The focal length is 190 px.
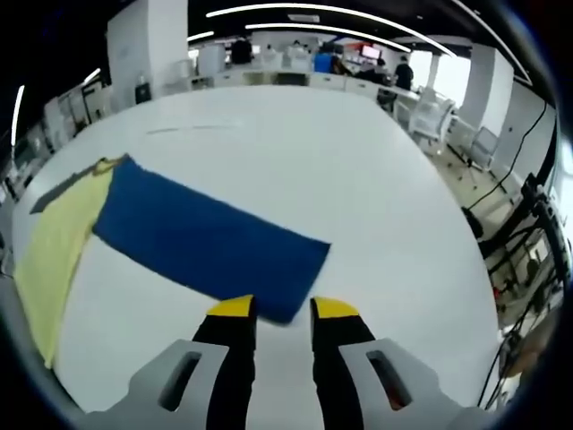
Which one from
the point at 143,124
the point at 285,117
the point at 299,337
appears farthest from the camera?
the point at 143,124

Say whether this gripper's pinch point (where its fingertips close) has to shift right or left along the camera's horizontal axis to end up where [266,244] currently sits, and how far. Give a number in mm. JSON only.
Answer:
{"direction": "left", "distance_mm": 27}

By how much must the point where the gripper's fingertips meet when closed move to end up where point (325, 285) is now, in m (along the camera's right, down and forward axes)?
(0.023, 0.002, 0.020)

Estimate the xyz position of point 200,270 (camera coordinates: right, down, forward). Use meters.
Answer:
(-0.073, 0.048, 0.151)

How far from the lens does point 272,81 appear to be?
2612 mm

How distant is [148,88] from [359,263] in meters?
3.080

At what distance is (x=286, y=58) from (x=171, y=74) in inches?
63.83

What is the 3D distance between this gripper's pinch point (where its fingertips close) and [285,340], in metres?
0.038

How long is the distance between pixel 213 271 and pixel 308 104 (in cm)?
56.4

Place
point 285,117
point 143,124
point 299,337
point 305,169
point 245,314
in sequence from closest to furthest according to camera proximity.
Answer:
point 245,314 < point 299,337 < point 305,169 < point 285,117 < point 143,124

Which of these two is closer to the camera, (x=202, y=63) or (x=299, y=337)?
(x=299, y=337)

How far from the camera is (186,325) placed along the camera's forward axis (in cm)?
11.7

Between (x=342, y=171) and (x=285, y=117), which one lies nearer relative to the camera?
(x=342, y=171)

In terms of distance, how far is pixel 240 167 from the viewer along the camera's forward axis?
262mm

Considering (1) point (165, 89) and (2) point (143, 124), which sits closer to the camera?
(2) point (143, 124)

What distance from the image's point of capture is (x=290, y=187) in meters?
0.232

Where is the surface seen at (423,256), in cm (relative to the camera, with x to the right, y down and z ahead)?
(15.3, 4.5, 16.3)

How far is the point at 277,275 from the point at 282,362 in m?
0.071

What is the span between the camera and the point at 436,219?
20.1 centimetres

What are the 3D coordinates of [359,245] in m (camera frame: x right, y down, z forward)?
(0.074, 0.030, 0.175)

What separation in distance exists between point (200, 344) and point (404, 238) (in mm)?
209

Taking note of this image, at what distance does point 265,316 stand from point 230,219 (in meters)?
0.105

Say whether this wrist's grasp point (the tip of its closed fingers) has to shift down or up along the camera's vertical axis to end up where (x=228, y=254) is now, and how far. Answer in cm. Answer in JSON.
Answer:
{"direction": "up", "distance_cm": 2.0}

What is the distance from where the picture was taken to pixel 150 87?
1.704 m

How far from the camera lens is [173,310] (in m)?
0.124

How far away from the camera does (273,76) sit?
2.536m

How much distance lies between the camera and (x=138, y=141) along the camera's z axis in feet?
1.202
